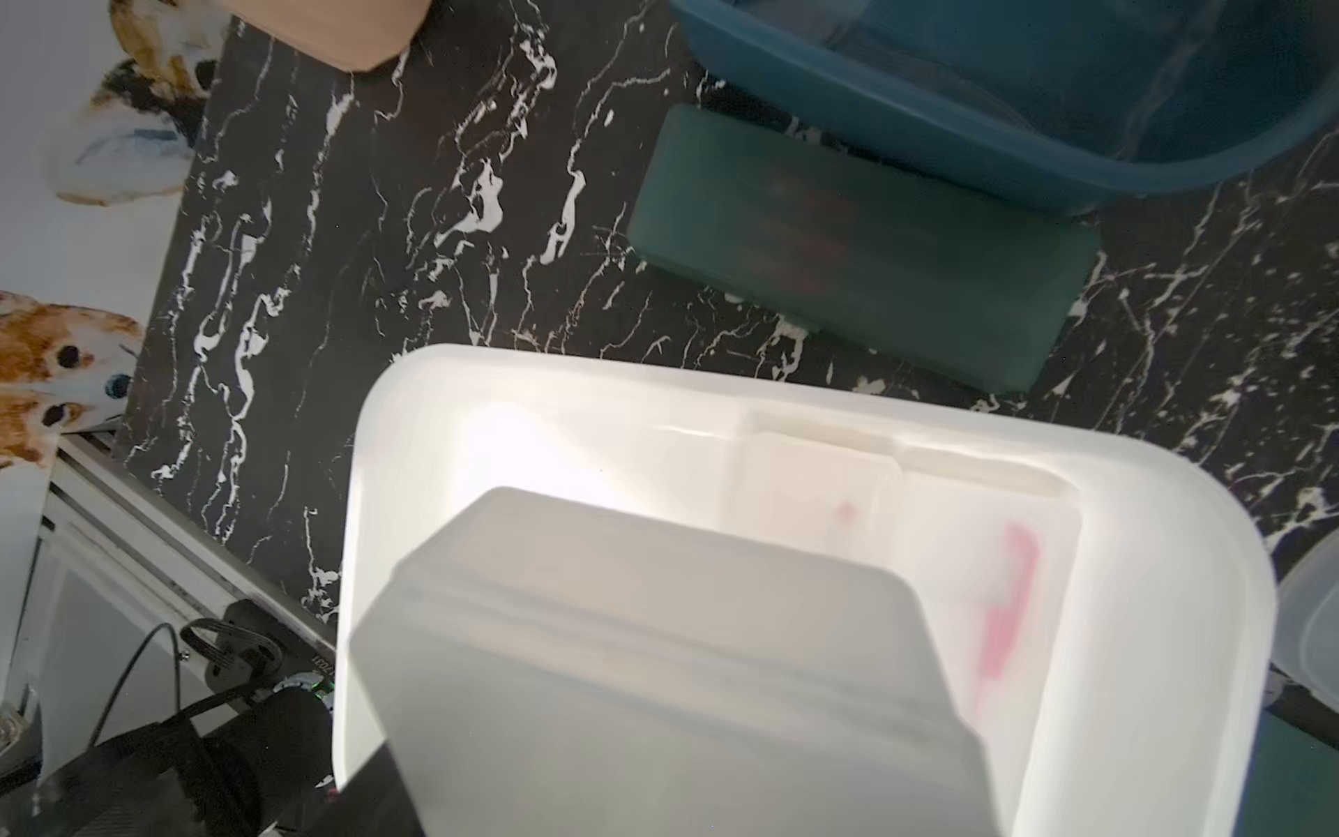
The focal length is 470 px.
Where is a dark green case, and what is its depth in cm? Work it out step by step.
Position in the image: (856, 246)
Opposite edges: (645, 176), (1065, 319)
Size in the image = sqrt((1065 - 645)**2 + (319 - 176)**2) = 444 px
Actual size ~ 19.2 cm
Depth = focal length * actual size / size in the image = 470 * 19.2 / 444 = 20.3 cm
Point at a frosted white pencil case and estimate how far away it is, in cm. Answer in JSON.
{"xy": [957, 554], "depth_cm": 21.1}
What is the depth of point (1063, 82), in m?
0.21
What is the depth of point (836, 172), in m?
0.21
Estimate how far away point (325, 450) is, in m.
0.31
